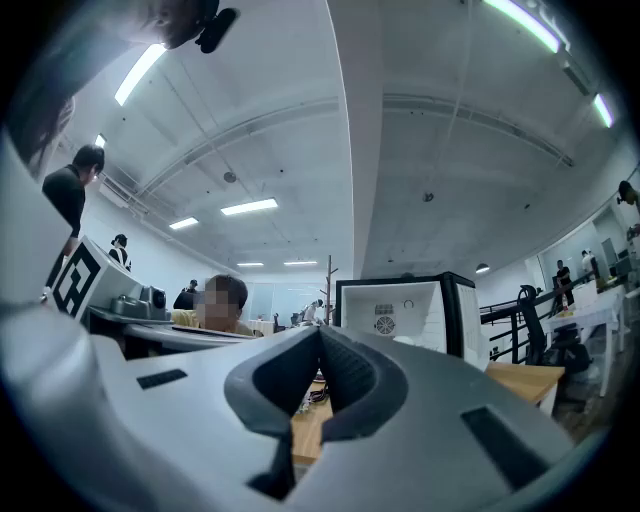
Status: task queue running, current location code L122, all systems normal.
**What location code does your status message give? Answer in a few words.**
Location code L122

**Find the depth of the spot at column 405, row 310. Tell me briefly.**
Roughly 0.62 m.

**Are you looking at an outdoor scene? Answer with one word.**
No

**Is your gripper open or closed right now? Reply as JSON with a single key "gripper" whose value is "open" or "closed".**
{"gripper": "closed"}

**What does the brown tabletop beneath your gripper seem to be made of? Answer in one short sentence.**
It seems to be made of wood.

